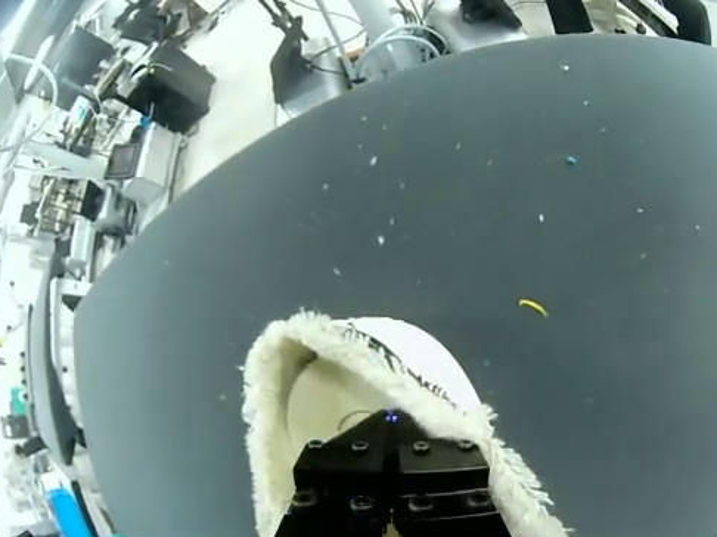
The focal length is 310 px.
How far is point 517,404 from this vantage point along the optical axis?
3.99 inches

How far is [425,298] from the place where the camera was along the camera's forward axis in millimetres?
125

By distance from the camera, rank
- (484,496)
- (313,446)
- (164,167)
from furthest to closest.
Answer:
(164,167), (313,446), (484,496)

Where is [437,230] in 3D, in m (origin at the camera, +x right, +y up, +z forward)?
(0.033, 0.016, 0.130)

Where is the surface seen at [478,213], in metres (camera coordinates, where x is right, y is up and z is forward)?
(0.050, 0.024, 0.124)

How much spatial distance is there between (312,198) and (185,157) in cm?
182.5

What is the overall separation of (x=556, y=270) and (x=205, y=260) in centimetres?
19.4

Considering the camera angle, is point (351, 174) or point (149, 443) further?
point (149, 443)

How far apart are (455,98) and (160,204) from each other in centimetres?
178.0

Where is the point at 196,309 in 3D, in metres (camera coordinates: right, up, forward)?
(-0.104, -0.023, 0.180)

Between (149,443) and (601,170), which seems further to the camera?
(149,443)

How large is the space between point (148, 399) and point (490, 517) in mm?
248

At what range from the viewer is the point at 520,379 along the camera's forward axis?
0.10m

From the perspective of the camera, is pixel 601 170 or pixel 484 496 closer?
pixel 484 496

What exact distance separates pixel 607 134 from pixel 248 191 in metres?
0.20

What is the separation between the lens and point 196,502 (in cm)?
15.5

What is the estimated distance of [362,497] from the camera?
0.212 feet

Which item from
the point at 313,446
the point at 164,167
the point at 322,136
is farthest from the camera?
the point at 164,167

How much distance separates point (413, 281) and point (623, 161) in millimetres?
119

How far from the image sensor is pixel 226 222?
0.603 ft

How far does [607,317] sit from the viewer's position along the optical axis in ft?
0.31

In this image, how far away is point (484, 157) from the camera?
12.8cm

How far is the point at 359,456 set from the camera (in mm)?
75
